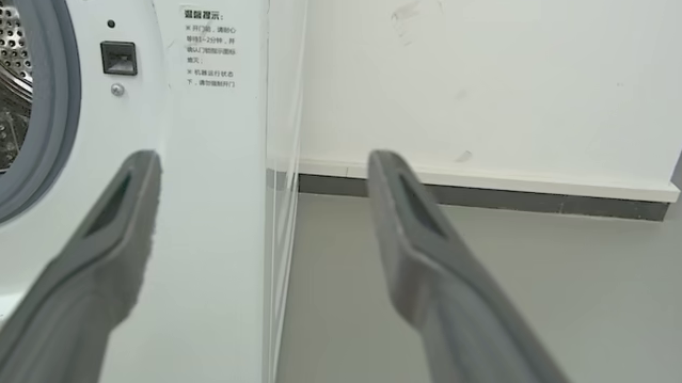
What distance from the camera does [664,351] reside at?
81.3cm

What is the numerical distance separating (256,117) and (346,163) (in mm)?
707

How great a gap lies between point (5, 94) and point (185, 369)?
52.0cm

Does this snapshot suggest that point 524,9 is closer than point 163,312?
No

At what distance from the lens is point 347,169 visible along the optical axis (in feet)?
3.347

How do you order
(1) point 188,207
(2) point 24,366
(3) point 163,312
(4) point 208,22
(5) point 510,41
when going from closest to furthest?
(2) point 24,366
(4) point 208,22
(1) point 188,207
(3) point 163,312
(5) point 510,41

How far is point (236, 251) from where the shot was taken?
37.4cm

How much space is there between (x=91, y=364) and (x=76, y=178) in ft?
1.108

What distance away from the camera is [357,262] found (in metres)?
0.904

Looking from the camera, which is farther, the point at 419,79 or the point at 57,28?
the point at 419,79

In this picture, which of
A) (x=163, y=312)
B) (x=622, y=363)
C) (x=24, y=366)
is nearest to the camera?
(x=24, y=366)

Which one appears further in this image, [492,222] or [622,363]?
[492,222]

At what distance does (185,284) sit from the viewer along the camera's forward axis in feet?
1.289

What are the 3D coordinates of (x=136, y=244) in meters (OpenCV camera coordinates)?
(-0.035, 0.009, 0.086)

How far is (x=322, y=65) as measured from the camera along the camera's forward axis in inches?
36.10

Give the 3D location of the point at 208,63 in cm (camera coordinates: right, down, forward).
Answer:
(-7.7, -7.5, 29.6)

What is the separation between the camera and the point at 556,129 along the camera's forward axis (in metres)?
0.970

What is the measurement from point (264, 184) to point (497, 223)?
2.494 feet

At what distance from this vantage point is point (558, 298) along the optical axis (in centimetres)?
88.1

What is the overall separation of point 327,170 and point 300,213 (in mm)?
99

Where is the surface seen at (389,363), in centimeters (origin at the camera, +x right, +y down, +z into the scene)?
(6.0, 22.6, 74.2)

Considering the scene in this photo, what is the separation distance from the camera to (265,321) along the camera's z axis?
1.408ft

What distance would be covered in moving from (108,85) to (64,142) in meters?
0.061
